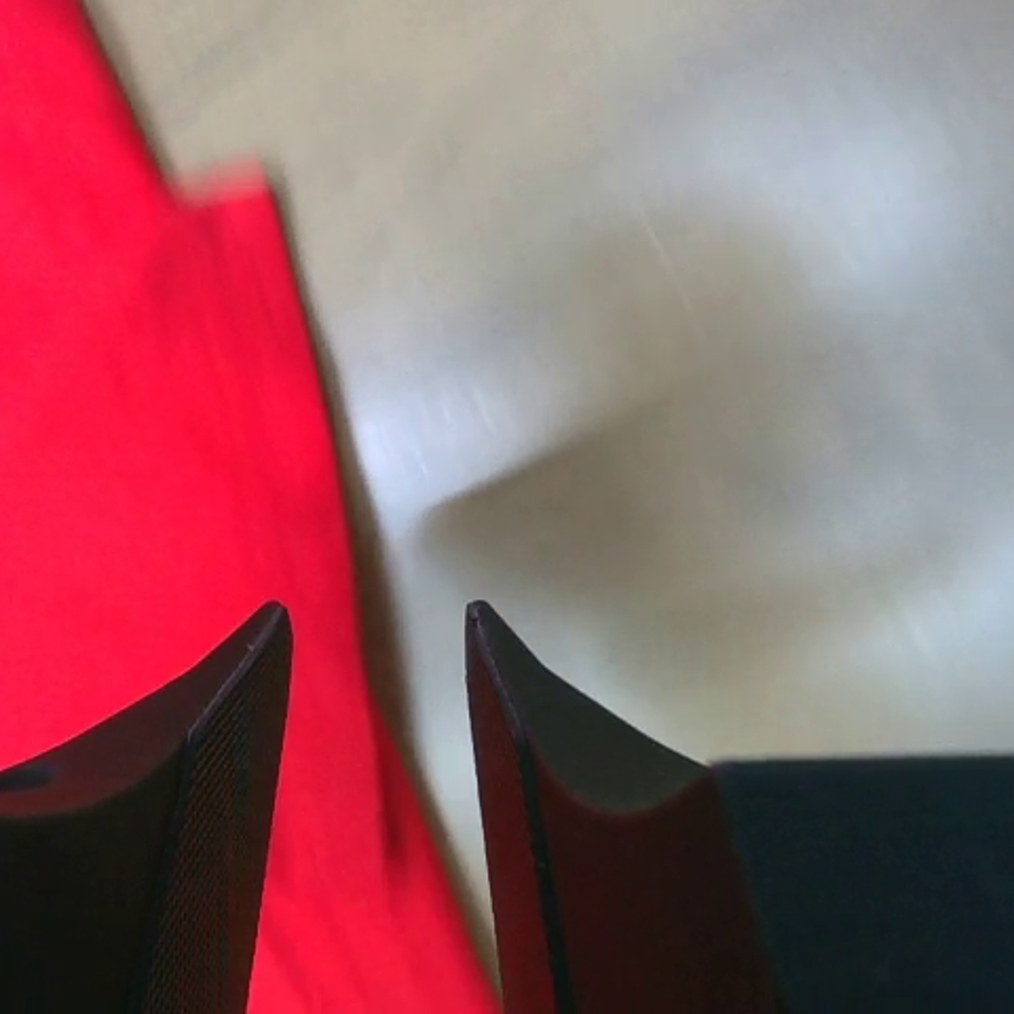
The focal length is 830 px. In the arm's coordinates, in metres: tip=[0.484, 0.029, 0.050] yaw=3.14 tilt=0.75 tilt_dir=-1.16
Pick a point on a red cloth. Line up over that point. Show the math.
Red cloth: pixel (28, 442)
Going straight down, the gripper lands at: (433, 573)
Error right in the picture ≈ -0.101 m
Error up in the picture ≈ 0.027 m
Picture right, in the arm's axes = (cos(yaw), sin(yaw)) = (cos(3.14), sin(3.14)) = (-1.000, 0.002)
Picture up, in the arm's axes = (-sin(yaw), cos(yaw)) = (-0.002, -1.000)
Move = error right × picture right + error up × picture up = -0.101 × (-1.000, 0.002) + 0.027 × (-0.002, -1.000) = (0.101, -0.027) m
New position = tip + move = (0.484, 0.029) + (0.101, -0.027) = (0.585, 0.002) m
Length of the move = √(0.101² + (-0.027)²) = 0.105 m
Lined up already (within 0.02 m)? 0.105 ≥ 0.02, so no
